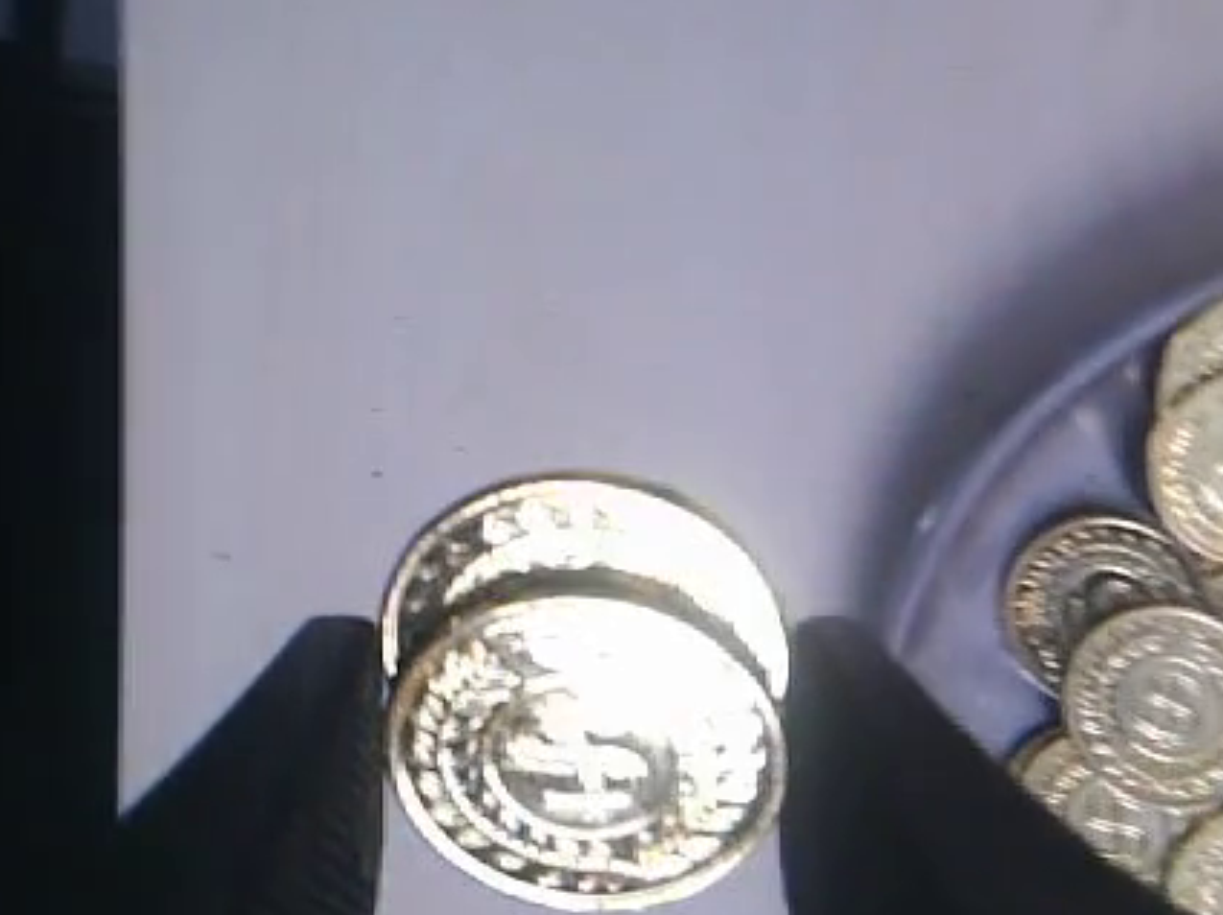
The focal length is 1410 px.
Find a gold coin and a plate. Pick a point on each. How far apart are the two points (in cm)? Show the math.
Gold coin: at (585, 763), depth ≈ 11.4 cm
Plate: at (968, 530), depth ≈ 24.9 cm
Difference across the image ≈ 6.8 cm
Depth difference = 24.9 - 11.4 = 13.5 cm
Distance = √(difference across the image² + depth difference²) = √(6.8² + 13.5²) = 15.1 cm
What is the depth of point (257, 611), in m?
0.277
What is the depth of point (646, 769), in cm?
11.4
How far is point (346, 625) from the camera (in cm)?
11.2
